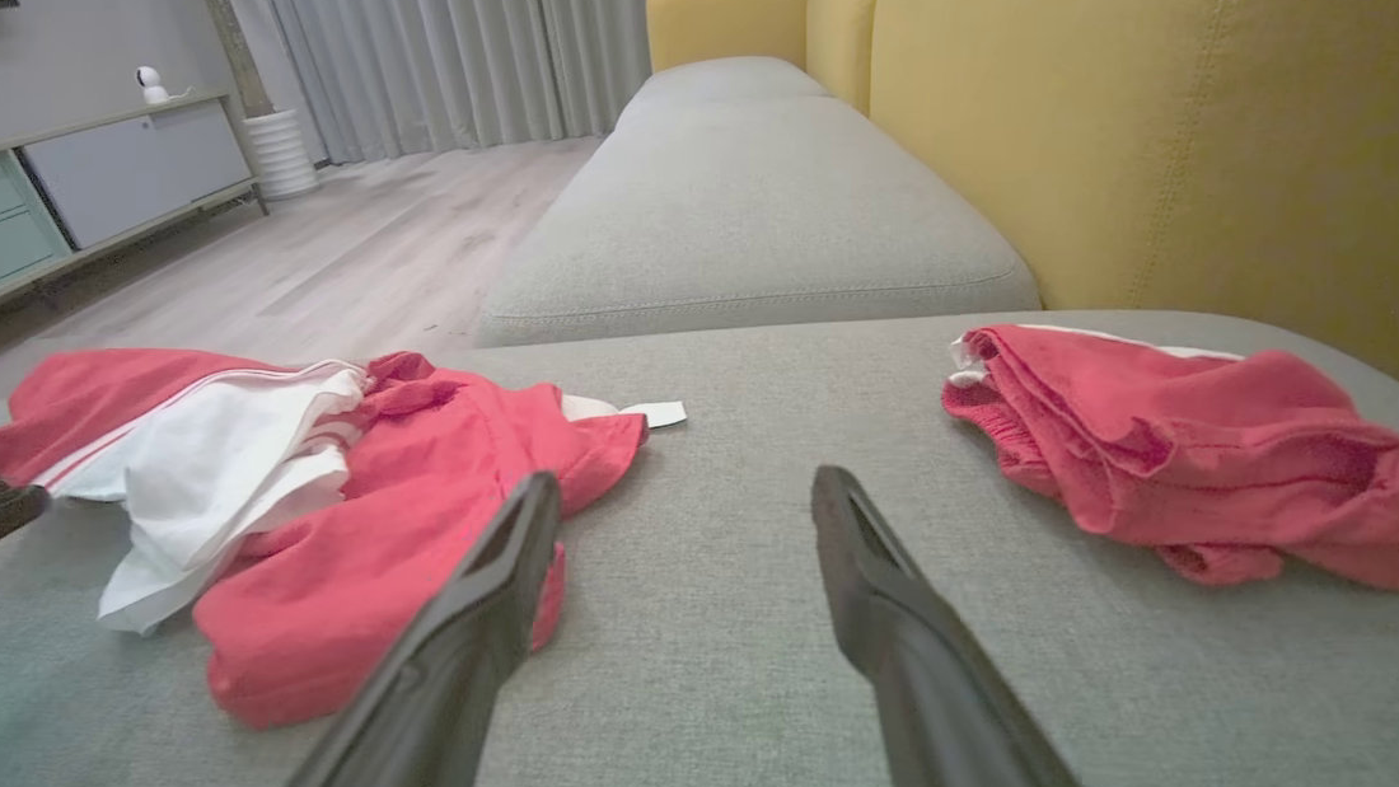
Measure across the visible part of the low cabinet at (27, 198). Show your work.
Physical size ~ 37.2 cm
Edge pixels: (2, 143), (62, 272)
Size in pixels = sqrt((62 - 2)**2 + (272 - 143)**2) = 142 px
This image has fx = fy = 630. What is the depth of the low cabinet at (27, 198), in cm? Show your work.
Distance from the camera = focal length * physical size / size in pixels = 630 * 37.2 / 142 = 165.0 cm
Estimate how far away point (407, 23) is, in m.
3.227
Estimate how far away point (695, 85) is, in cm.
173.9
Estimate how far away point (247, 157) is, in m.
2.588
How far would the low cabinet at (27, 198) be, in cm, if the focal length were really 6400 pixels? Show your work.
Distance from the camera = focal length * physical size / size in pixels = 6400 * 37.2 / 142 = 1676.6 cm
